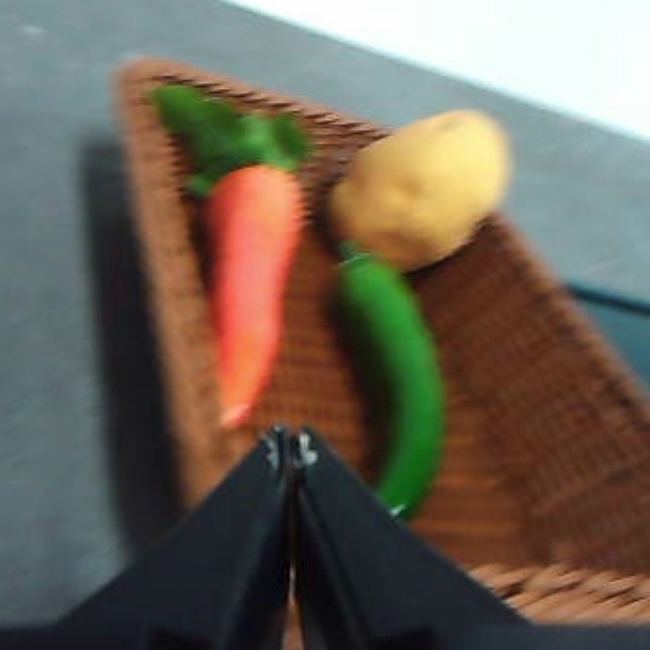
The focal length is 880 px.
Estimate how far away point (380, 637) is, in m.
0.074
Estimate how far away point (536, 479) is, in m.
0.343
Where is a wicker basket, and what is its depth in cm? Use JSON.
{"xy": [569, 497], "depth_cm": 33.1}
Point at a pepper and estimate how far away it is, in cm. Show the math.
Position in the image: (386, 331)
Opposite edges: (366, 382), (438, 368)
Apparent size = √((438 - 366)² + (382 - 368)²) = 73 px
Actual size ≈ 2.9 cm
Distance = focal length · actual size / apparent size = 880 · 2.9 / 73 = 35.0 cm
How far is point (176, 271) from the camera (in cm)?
27.5
